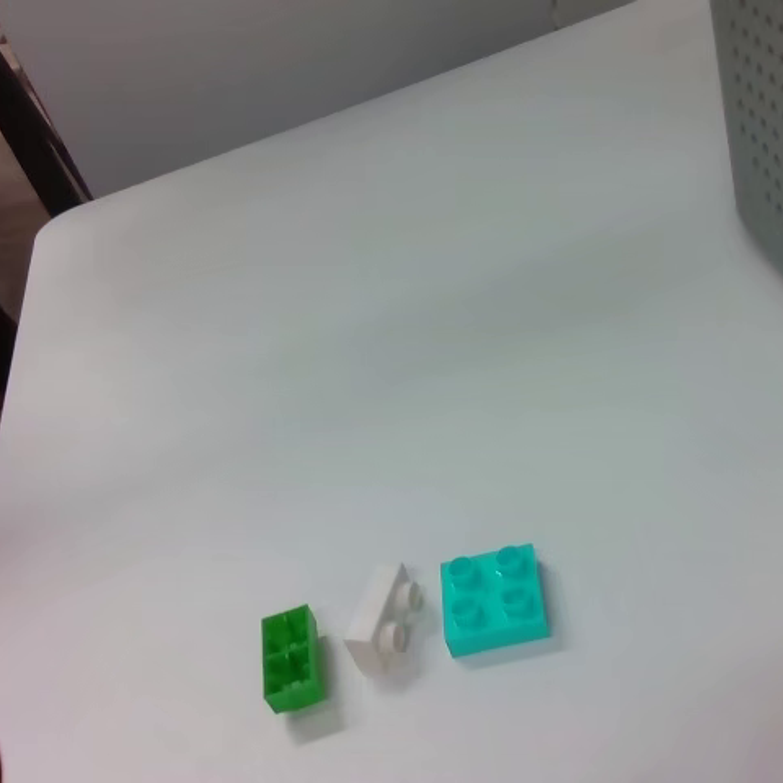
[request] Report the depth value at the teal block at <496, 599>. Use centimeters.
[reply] 31.1 cm
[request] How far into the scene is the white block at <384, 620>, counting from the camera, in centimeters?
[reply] 31.1 cm
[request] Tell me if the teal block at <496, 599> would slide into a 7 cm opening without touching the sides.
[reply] Yes
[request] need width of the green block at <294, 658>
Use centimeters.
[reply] 1.9 cm
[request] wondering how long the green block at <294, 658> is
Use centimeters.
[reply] 3.2 cm
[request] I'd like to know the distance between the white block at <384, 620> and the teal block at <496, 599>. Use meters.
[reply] 0.036 m
